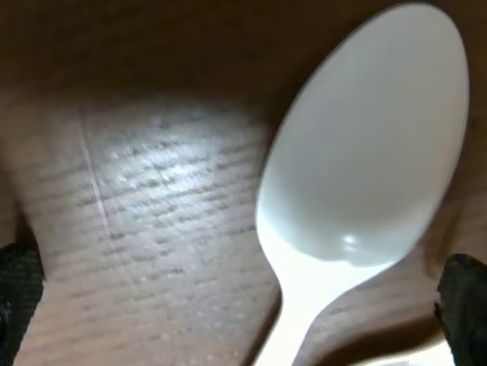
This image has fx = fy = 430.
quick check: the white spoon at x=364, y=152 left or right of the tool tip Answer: My answer: right.
